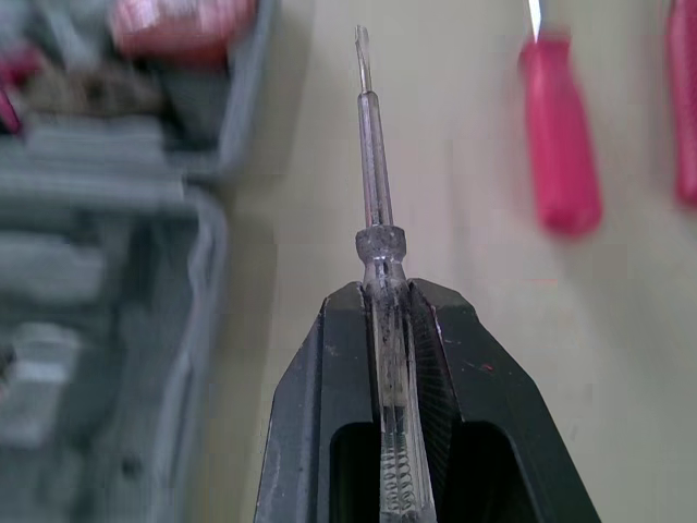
How far is pixel (572, 262) from me, looking through this camera?
A: 10.1 cm
B: 15.4 cm
B
How far is pixel (86, 484) from me, looking through this camera?
A: 38.2 cm
B: 7.3 cm
C: 22.0 cm
D: 12.6 cm
D
How far is pixel (511, 377) from me, looking through this camera?
A: 6.4 cm
B: 3.2 cm
A
How far does the camera sit from pixel (169, 56)?
A: 29.7 cm
B: 16.7 cm
B
How far away does pixel (647, 208) sit from the point where this was shot?
A: 34.2 cm
B: 15.9 cm
B
Please tell me the depth of pixel (44, 308) as seen from the camera.
A: 2.8 cm
B: 6.2 cm
C: 13.6 cm
D: 29.7 cm
C
Can you tell how far pixel (436, 305) is from the camera?
A: 3.8 cm
B: 7.9 cm
B
What's the length of the vector from pixel (86, 484) to pixel (511, 377)?
A: 13.0 cm
B: 23.8 cm
C: 43.4 cm
A
